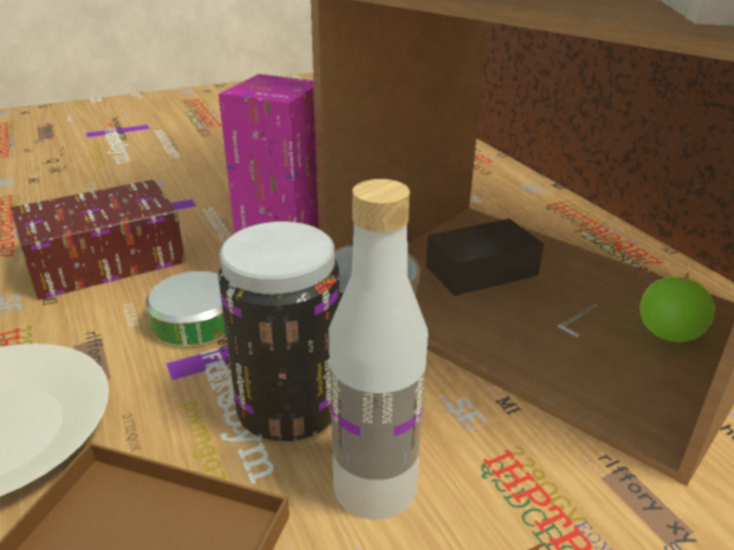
> Can you tell how far the block located at (484, 256) is from the camera? Reply in plain English.
It's 64.9 centimetres away.
> Can you tell how far the can located at (186, 309) is from the camera? Reply in plain English.
It's 58.9 centimetres away.
> Can you tell how far the bottle located at (377, 362) is from the camera? Reply in plain English.
It's 36.8 centimetres away.
> Can you tell how far the jar located at (279, 327) is from the camera? Reply in plain English.
It's 43.6 centimetres away.
> Can you tell how far the point at (469, 45) is from the camera? Reply in plain English.
It's 70.1 centimetres away.
> Can you tell how far the point at (407, 489) is from the camera? Reply in plain English.
It's 43.8 centimetres away.
> what depth is the point at (353, 459) at
Reply in plain English.
Around 41.6 centimetres.
> please estimate depth for the point at (174, 426)
Reply in plain English.
The point at (174, 426) sits about 51.4 centimetres away.
